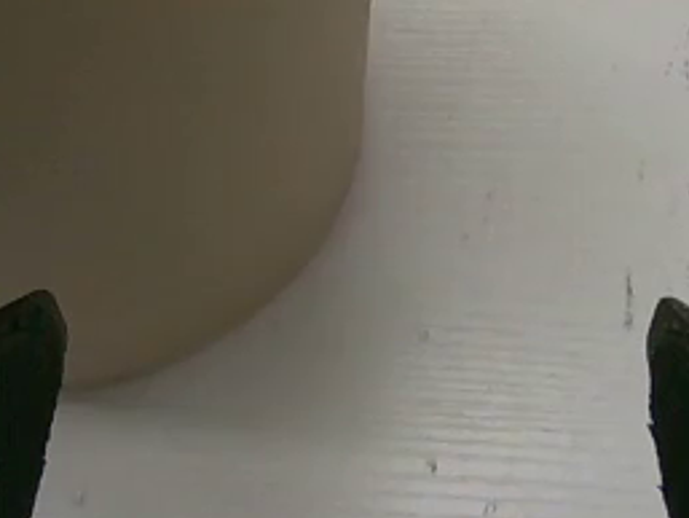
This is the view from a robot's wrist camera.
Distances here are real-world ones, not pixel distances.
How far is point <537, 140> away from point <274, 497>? approx. 11.7 cm
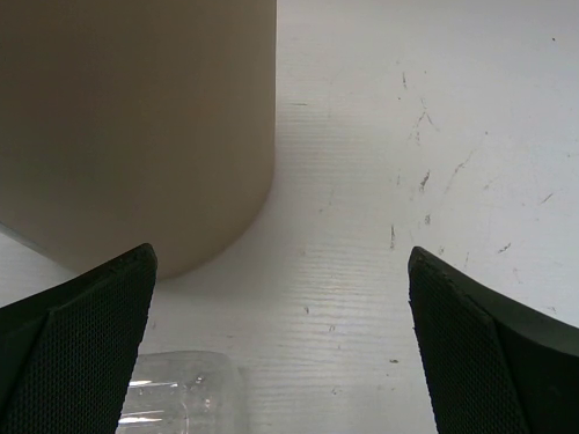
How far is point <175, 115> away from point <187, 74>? approx. 1.5 cm
